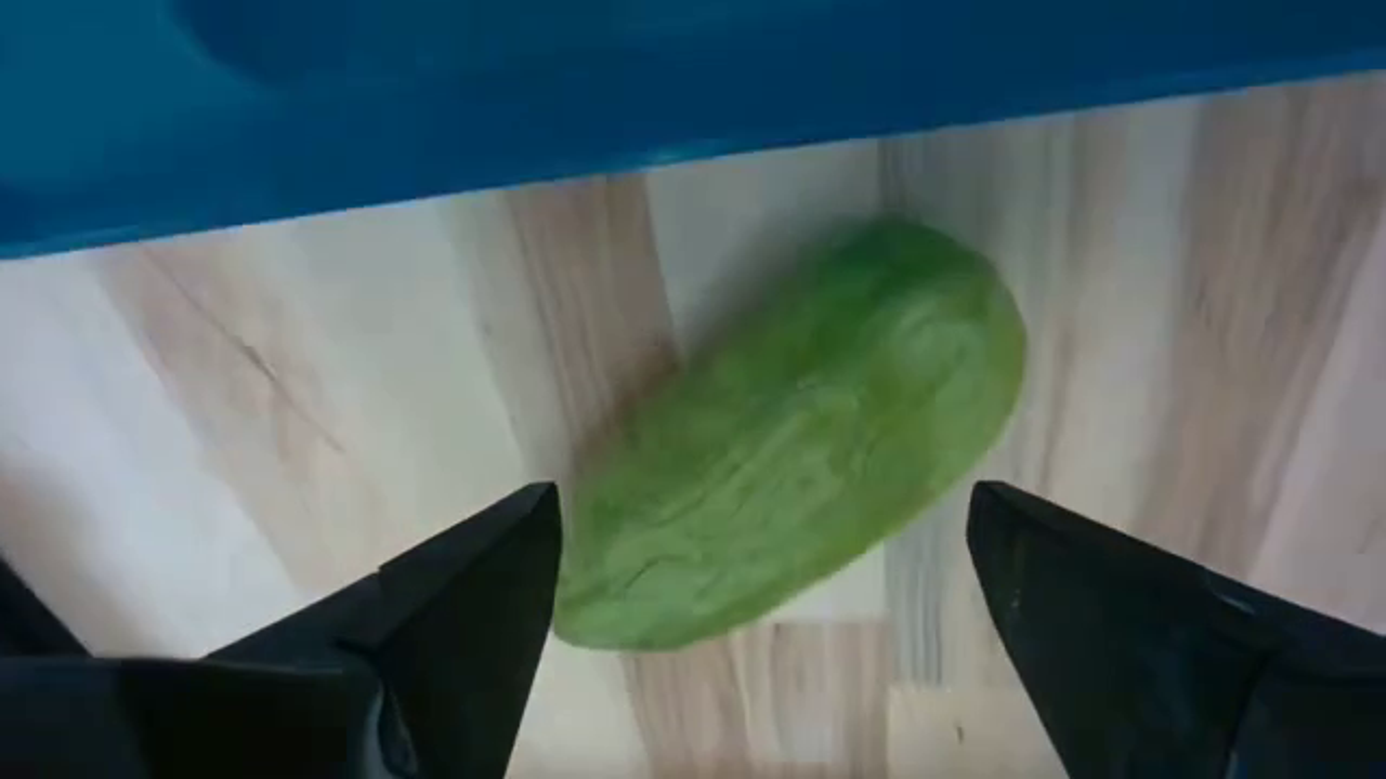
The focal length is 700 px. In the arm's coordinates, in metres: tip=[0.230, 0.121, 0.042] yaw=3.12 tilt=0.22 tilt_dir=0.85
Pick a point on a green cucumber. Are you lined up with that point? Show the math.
Green cucumber: pixel (791, 464)
Where the gripper would land: (768, 476)
Offset right in the picture ~ 0.004 m
Offset up in the picture ~ 0.003 m
Picture right, in the arm's axes = (cos(yaw), sin(yaw)) = (cos(3.12), sin(3.12)) = (-1.000, 0.022)
Picture up, in the arm's axes = (-sin(yaw), cos(yaw)) = (-0.022, -1.000)
Move = offset right * picture right + offset up * picture up = 0.004 * (-1.000, 0.022) + 0.003 * (-0.022, -1.000) = (-0.004, -0.003) m
New position = tip + move = (0.230, 0.121) + (-0.004, -0.003) = (0.226, 0.118) m
Length of the move = sqrt((-0.004)**2 + (-0.003)**2) = 0.005 m
Lined up (within 0.02 m)? 0.005 < 0.02, so yes
